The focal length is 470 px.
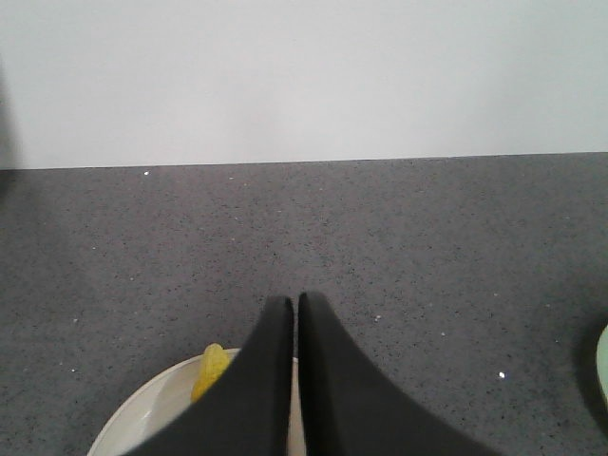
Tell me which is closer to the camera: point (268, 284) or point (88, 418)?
point (88, 418)

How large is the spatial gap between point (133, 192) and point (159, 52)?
17.0cm

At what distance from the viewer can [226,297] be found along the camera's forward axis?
446 mm

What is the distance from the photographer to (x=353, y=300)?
0.443 metres

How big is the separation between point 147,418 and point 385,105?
1.437 ft

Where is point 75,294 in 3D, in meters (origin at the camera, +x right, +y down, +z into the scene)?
(-0.208, 0.081, 0.452)

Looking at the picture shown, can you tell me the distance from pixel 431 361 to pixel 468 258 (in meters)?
0.140

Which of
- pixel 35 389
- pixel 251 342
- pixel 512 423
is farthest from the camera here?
pixel 35 389

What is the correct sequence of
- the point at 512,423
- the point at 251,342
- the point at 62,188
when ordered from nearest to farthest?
the point at 251,342 → the point at 512,423 → the point at 62,188

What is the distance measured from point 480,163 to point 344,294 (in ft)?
1.017

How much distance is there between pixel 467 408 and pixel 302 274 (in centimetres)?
18.7

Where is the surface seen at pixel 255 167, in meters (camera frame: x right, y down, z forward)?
(-0.049, -0.057, 0.621)

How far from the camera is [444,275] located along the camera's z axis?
0.470 metres

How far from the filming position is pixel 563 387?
0.373 m

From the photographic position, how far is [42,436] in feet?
1.138

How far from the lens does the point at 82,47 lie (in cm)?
51.7

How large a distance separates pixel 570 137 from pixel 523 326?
35.4 cm

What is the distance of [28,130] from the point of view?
0.581 meters

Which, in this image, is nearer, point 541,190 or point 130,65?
point 130,65

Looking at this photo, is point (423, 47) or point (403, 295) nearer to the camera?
point (403, 295)

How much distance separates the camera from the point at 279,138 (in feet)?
2.001

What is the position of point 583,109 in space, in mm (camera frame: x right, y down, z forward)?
(386, -134, 623)

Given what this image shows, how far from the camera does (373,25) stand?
0.527 m
